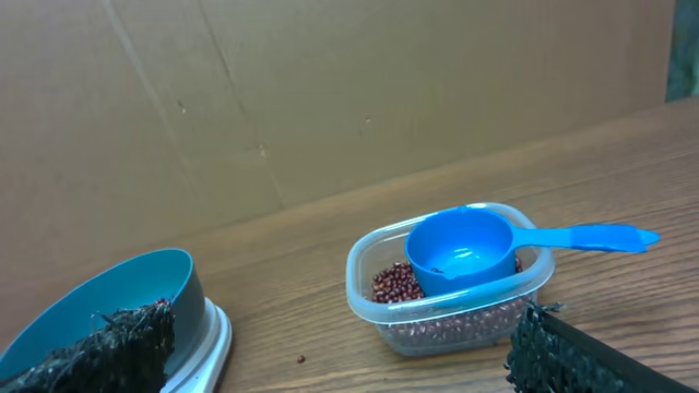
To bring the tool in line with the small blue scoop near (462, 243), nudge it right.
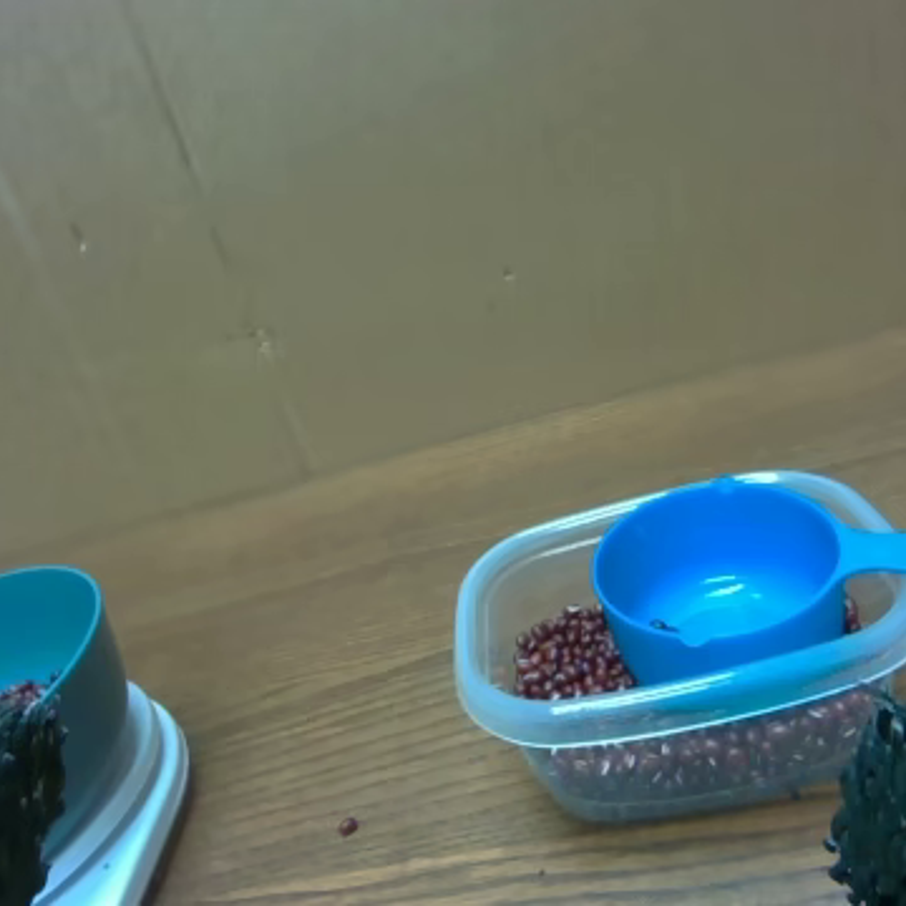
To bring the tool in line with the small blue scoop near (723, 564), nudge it right.
